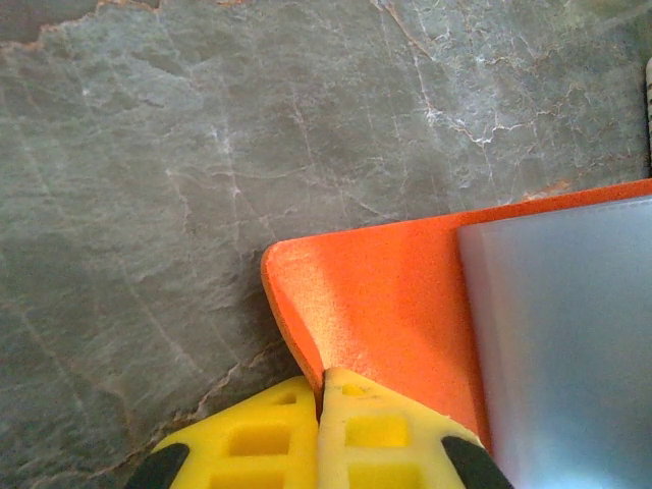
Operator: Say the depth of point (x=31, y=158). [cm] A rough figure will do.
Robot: Approximately 7 centimeters.
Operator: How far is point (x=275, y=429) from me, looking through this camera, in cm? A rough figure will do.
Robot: Point (x=275, y=429) sits about 7 centimeters away.
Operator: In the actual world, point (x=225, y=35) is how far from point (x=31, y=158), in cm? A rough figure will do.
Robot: Roughly 5 centimeters.
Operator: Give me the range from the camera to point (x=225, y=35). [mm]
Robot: Point (x=225, y=35) sits about 93 millimeters away.
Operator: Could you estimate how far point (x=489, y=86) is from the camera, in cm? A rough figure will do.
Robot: I'd estimate 15 centimeters.
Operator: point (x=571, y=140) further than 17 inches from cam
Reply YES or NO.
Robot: NO
